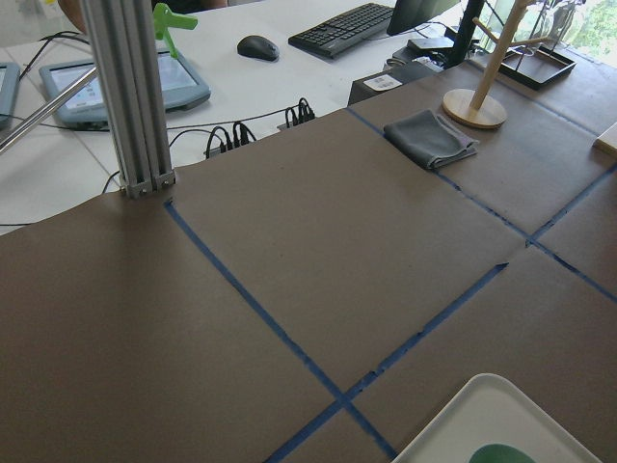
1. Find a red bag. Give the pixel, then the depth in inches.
I can't tell, because I don't see any red bag.
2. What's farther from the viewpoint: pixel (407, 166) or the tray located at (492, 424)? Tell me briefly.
That's pixel (407, 166).
